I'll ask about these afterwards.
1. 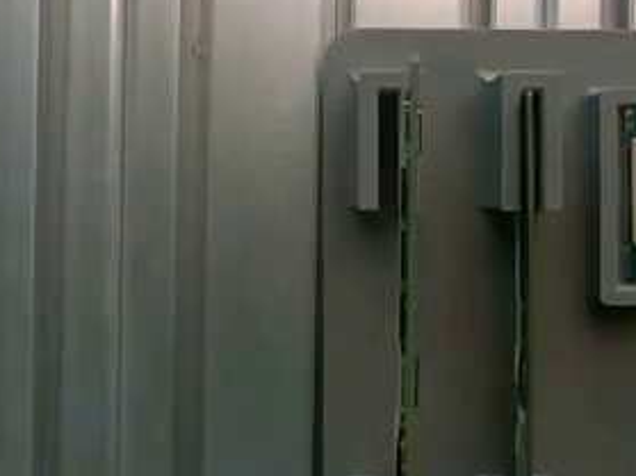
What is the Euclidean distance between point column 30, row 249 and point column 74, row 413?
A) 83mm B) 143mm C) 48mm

C)

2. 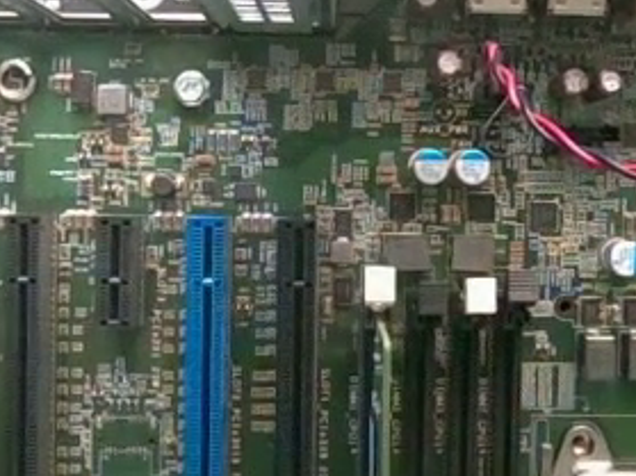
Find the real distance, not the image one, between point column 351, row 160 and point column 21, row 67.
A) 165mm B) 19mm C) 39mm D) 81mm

D)

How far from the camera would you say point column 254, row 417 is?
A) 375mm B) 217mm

B)

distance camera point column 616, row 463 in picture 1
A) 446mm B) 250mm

B)

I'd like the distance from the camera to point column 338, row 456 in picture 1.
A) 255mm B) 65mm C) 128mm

A)

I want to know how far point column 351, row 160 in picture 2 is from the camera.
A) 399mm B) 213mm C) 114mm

B)

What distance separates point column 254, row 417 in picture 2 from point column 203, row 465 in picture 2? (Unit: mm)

16mm

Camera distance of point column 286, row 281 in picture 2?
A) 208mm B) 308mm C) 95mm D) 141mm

A)

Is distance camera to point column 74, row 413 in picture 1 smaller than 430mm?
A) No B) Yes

B)

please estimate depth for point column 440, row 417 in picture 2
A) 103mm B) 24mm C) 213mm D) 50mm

C)

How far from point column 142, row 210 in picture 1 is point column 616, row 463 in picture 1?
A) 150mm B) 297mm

A)

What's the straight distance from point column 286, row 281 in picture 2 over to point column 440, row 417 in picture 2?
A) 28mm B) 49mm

B)

